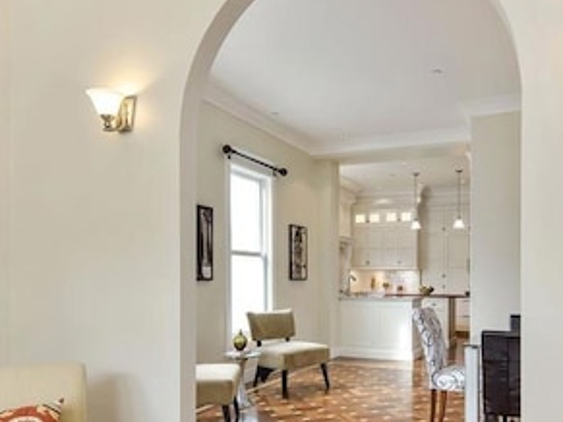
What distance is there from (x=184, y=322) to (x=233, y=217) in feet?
11.1

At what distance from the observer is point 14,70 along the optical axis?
136 inches

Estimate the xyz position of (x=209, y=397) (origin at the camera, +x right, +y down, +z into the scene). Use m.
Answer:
(-0.51, 1.37, 3.73)

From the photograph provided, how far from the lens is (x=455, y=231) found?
33.4 ft

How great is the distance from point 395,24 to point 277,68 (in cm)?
129

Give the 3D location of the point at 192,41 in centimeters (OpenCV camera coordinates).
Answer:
(-43, -84, 285)

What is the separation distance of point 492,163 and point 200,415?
3.79 meters

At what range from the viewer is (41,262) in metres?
3.20

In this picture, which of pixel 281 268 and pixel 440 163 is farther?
pixel 440 163

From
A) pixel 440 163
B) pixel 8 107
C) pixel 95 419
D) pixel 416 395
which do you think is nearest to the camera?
pixel 95 419

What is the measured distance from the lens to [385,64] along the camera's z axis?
4.57 m

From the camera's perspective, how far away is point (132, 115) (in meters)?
2.99

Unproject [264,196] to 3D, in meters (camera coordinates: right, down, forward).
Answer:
(-0.18, -0.14, 6.58)

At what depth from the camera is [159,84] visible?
293 centimetres

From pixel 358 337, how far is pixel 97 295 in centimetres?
523

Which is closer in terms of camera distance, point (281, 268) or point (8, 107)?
point (8, 107)

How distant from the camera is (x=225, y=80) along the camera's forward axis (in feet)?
17.1

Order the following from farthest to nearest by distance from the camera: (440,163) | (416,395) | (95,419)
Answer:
(440,163) → (416,395) → (95,419)

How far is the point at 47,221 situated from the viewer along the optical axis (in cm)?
322

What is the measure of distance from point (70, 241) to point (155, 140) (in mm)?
791

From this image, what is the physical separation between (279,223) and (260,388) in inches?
82.1

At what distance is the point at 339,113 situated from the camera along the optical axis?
603cm

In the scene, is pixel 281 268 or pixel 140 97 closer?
pixel 140 97
